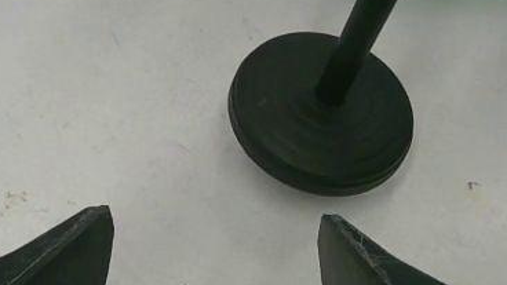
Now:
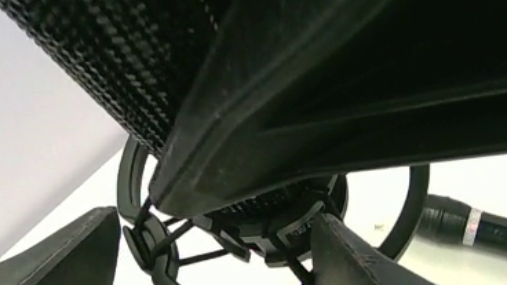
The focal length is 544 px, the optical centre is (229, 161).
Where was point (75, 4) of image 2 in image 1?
moved
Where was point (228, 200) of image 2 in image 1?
moved
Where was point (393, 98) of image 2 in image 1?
moved
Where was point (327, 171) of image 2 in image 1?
moved
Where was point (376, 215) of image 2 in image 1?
out of view
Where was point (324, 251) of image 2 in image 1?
on the gripper
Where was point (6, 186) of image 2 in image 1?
out of view
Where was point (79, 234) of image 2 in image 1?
on the gripper
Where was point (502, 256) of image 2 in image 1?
out of view
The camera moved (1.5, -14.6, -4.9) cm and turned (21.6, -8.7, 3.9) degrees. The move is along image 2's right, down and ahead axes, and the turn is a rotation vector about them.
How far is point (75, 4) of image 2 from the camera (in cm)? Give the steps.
In image 1: it moved, so can't triangulate
Estimated depth: about 8.5 cm
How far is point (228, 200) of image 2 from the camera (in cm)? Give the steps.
In image 1: it moved, so can't triangulate
Estimated depth: about 10.5 cm
